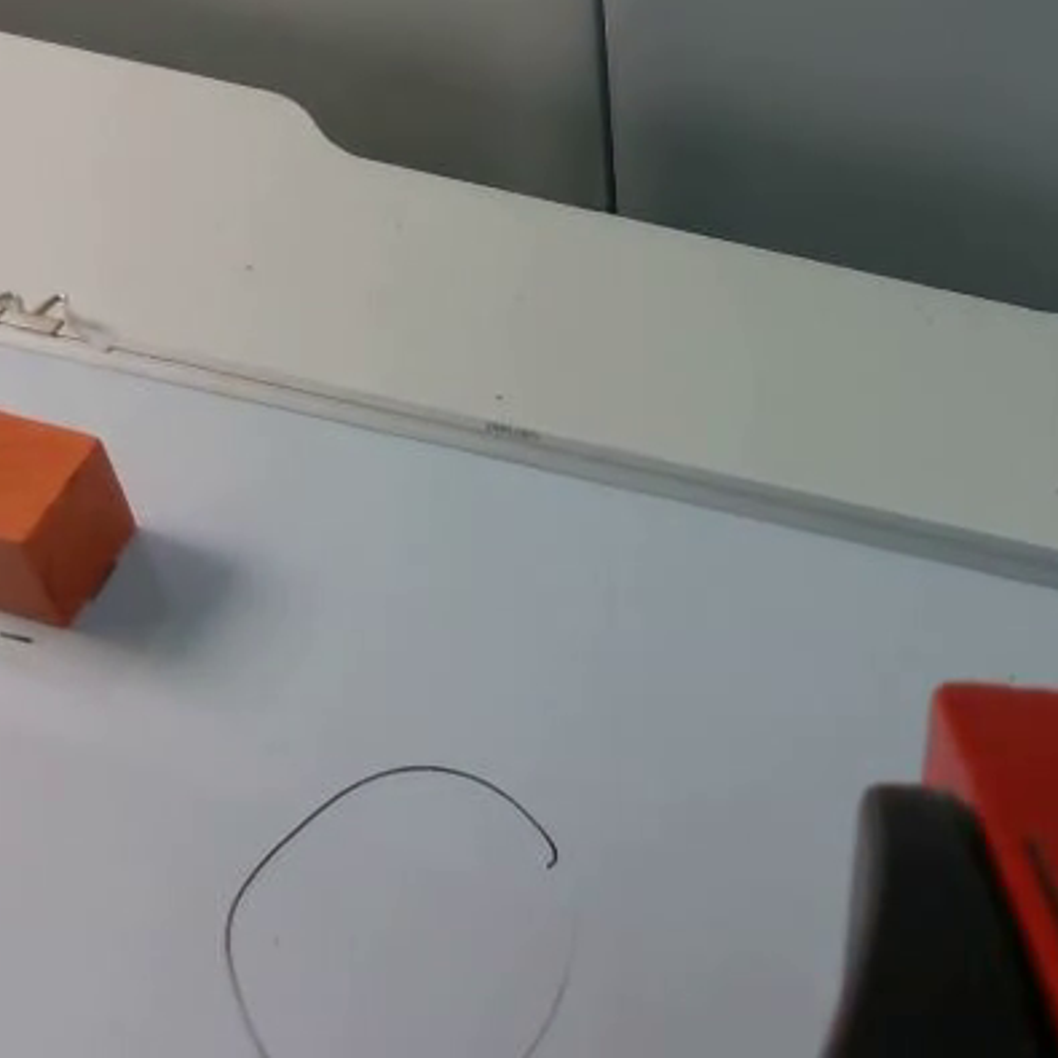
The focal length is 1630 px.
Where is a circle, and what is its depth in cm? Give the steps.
Location: (397, 912)
Edges: (234, 912), (574, 912)
Size in pixels = 574 - 234 = 340 px
Physical size ~ 10.6 cm
Depth = focal length * physical size / size in pixels = 1630 * 10.6 / 340 = 50.8 cm
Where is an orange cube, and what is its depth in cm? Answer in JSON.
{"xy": [14, 515], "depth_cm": 54.7}
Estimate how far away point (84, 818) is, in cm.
53.4
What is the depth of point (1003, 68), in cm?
67.4
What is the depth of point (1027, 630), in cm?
58.2
